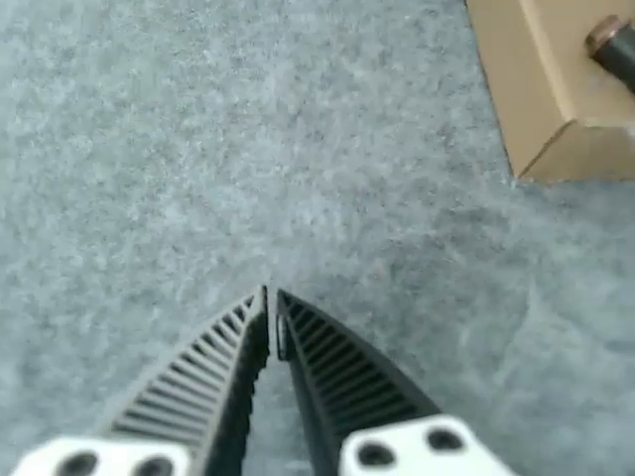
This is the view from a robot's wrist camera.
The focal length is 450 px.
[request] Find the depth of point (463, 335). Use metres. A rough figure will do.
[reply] 0.16 m
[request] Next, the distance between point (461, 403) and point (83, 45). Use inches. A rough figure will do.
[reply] 9 in
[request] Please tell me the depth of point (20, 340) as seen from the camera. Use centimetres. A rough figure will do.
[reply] 16 cm
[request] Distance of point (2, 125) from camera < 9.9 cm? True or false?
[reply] false
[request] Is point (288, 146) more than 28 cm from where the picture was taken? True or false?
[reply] false
